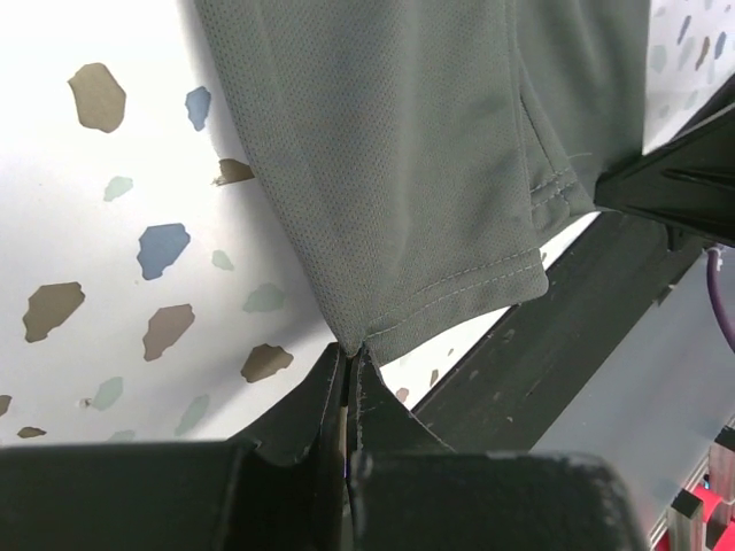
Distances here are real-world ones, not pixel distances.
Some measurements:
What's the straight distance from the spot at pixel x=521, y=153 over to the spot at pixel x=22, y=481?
19.4 centimeters.

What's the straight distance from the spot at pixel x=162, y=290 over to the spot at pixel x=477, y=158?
12.8 centimeters.

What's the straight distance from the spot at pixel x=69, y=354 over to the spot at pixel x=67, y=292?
1.9 centimeters.

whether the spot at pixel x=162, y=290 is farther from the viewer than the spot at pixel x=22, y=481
Yes.

